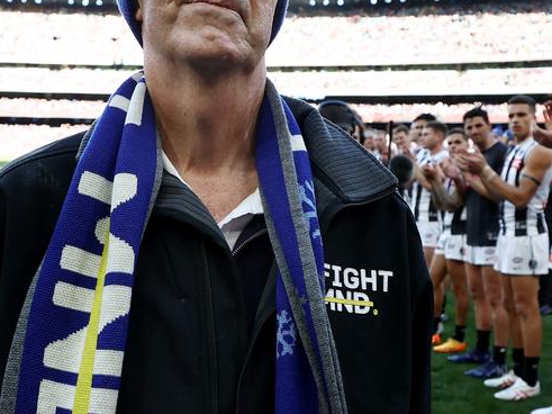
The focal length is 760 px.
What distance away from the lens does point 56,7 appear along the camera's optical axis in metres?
59.0

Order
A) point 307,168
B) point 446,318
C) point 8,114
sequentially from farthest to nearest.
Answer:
point 8,114
point 446,318
point 307,168

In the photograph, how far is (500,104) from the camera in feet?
186

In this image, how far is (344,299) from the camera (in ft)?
4.92

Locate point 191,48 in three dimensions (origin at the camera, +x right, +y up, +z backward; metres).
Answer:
(-0.15, 0.28, -1.39)

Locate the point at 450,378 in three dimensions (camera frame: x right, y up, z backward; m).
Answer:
(1.64, -1.67, -7.83)

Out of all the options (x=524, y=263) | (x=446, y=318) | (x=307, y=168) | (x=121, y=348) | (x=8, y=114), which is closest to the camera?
(x=121, y=348)

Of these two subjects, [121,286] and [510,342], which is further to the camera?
[510,342]

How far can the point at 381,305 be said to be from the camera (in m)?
1.55

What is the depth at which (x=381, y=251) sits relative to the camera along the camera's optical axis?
157 cm

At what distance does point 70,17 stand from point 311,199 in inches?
2435

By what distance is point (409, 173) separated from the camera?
817cm

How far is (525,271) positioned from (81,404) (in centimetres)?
649

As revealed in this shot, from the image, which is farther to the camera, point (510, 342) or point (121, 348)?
point (510, 342)

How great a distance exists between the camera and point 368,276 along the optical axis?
1537mm

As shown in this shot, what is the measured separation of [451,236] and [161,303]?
803cm

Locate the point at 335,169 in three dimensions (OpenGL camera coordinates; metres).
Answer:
(0.11, 0.07, -1.60)

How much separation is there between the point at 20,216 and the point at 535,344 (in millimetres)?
6575

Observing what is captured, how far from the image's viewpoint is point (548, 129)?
5.11 m

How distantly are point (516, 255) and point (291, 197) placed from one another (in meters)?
6.19

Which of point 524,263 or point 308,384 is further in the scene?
point 524,263

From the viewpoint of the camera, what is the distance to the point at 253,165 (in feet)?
5.29

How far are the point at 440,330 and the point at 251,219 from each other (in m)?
8.69
